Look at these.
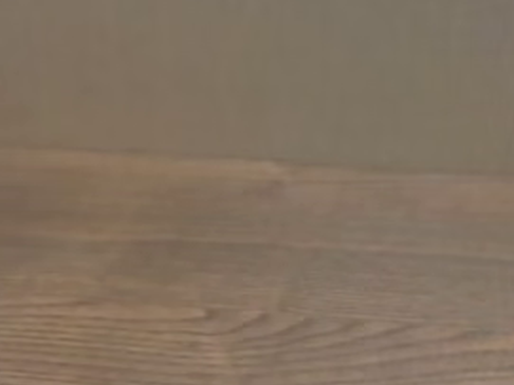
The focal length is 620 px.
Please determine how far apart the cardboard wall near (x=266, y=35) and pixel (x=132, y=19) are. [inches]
Approximately 5in
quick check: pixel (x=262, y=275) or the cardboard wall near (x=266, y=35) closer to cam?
Pixel (x=262, y=275)
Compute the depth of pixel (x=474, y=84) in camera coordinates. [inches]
Approximately 23in
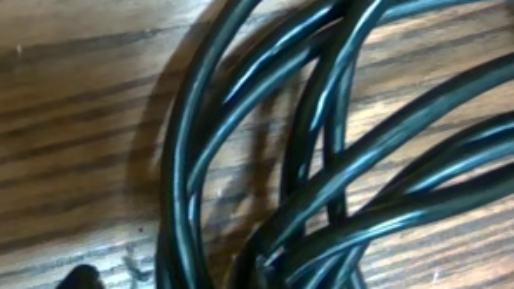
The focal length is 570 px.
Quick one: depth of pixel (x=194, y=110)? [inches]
Approximately 4in
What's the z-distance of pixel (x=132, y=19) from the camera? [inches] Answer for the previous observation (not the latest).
Approximately 24in
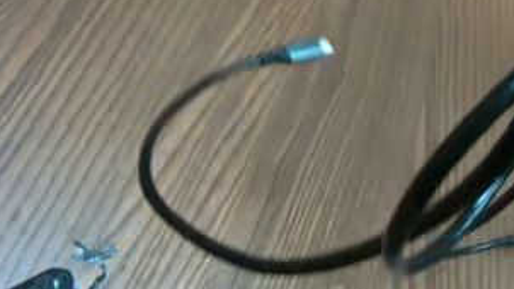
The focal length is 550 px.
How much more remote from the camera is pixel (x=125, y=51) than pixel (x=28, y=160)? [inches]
Approximately 2in
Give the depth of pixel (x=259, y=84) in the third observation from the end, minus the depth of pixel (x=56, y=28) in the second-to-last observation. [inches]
20in
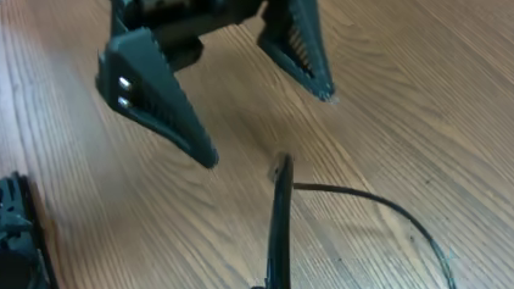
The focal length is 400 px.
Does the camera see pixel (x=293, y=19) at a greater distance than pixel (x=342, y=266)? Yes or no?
No
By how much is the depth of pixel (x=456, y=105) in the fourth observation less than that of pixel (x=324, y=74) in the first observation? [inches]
6in
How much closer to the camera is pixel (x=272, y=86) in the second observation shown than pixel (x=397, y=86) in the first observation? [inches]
19in
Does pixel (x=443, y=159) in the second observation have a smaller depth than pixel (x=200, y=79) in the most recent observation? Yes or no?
Yes
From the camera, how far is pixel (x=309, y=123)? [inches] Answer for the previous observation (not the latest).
Approximately 16in
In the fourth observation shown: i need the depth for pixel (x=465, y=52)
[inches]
Approximately 19in
